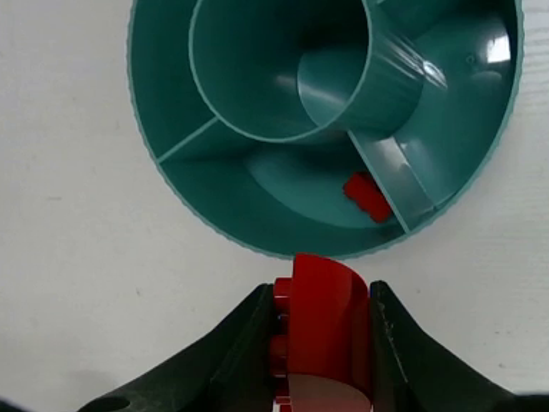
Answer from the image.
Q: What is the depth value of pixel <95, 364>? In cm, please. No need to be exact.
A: 38 cm.
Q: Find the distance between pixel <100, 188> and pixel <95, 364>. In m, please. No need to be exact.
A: 0.12 m.
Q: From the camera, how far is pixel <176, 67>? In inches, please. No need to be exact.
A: 10 in.
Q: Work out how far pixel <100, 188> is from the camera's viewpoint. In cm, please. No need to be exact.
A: 36 cm.
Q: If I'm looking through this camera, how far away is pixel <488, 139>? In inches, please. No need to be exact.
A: 10 in.
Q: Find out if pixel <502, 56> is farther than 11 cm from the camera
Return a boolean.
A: True
